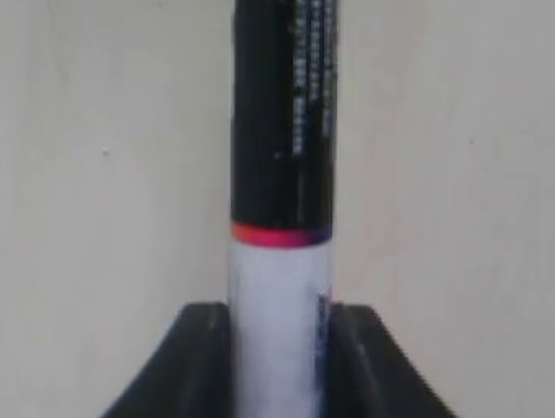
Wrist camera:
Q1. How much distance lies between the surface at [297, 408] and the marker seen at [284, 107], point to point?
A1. 39 mm.

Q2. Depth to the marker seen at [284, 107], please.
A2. 98 mm.

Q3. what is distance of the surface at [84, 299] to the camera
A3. 184 mm.

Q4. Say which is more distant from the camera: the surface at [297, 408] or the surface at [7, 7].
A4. The surface at [7, 7].

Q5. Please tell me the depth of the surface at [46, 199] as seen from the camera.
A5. 180 mm.

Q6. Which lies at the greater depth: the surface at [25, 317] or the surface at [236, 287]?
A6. The surface at [25, 317].

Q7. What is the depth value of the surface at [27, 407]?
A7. 196 mm.

